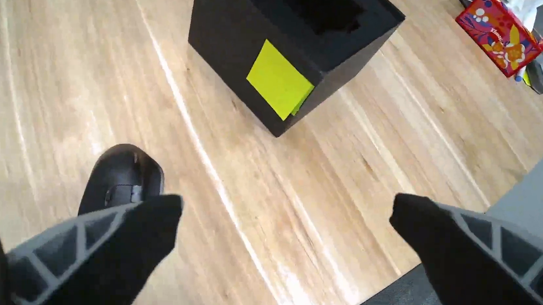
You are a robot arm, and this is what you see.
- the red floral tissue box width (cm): 12
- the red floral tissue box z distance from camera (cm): 83
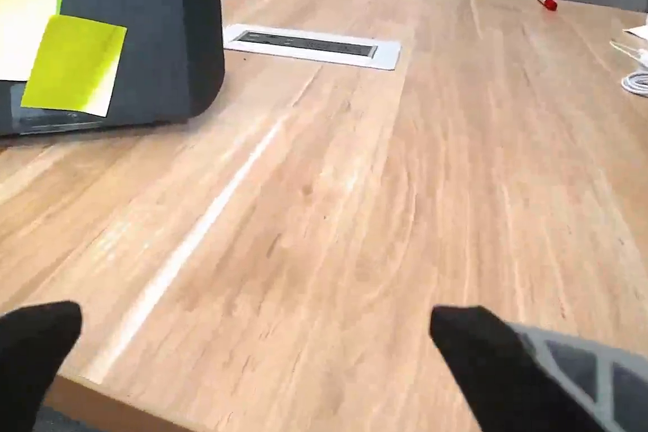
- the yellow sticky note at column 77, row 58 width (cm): 7
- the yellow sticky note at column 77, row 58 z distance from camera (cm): 44
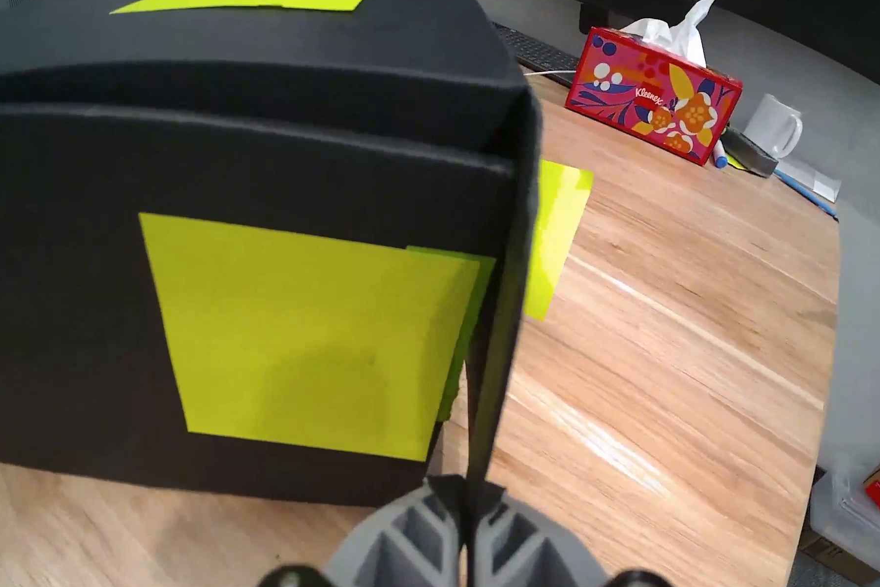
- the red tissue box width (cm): 12
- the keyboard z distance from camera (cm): 89
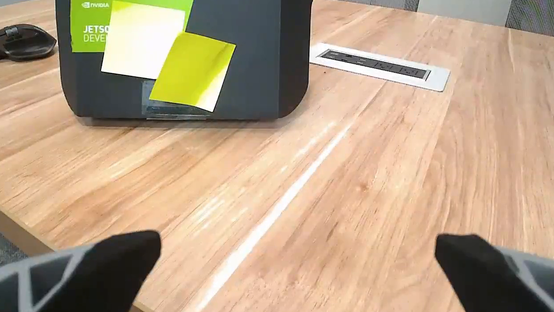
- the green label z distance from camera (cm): 44
